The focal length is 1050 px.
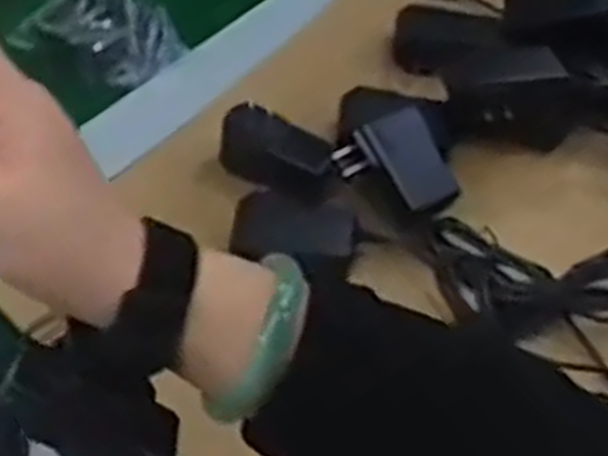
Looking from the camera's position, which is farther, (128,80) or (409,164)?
(128,80)

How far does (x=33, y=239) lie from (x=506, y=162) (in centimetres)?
41.8

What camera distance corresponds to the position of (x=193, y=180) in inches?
27.43

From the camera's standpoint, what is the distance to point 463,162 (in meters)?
0.715

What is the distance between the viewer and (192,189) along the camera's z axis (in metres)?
0.692

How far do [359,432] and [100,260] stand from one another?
0.157m

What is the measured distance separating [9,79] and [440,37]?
0.435 meters

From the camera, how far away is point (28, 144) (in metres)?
0.360

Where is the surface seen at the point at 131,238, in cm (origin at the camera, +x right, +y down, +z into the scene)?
(-6.2, 0.4, 37.6)

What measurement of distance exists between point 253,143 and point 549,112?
7.53 inches

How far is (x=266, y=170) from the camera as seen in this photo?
26.24 inches

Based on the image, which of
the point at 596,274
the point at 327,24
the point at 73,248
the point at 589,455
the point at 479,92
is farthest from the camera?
the point at 327,24

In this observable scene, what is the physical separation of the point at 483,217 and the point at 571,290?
0.103m

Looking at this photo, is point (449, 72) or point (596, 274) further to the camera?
point (449, 72)

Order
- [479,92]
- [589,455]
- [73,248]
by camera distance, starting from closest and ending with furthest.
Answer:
[73,248], [589,455], [479,92]

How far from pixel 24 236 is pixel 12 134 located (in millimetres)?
36

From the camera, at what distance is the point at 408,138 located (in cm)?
63.8

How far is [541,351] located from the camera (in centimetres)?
60.9

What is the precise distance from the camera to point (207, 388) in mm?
416

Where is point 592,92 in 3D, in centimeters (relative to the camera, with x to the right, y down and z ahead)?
(18.1, -8.6, 68.4)

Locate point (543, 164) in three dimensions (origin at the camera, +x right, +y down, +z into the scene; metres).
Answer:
(0.154, -0.043, 0.703)

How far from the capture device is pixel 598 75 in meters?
0.705

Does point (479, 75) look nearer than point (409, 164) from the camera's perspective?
No
